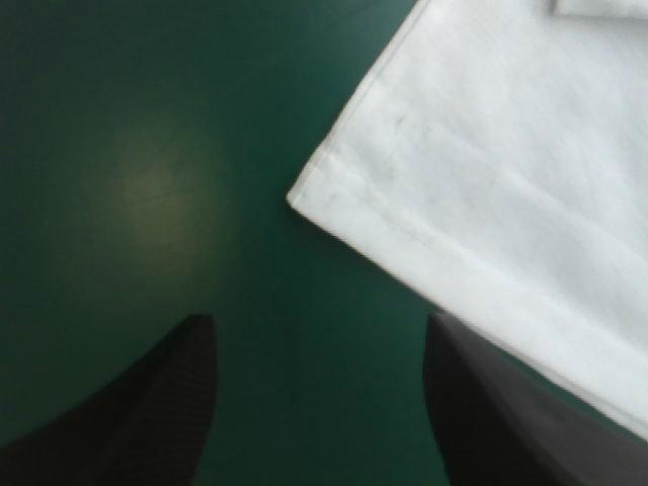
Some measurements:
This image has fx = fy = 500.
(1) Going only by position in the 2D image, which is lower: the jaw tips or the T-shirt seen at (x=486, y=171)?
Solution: the jaw tips
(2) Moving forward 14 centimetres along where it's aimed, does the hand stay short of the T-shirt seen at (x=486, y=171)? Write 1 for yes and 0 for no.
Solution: 0
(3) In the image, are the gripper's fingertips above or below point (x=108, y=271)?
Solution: below
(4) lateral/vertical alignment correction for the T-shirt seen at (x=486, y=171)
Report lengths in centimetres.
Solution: 5.6 centimetres to the right, then 2.6 centimetres up
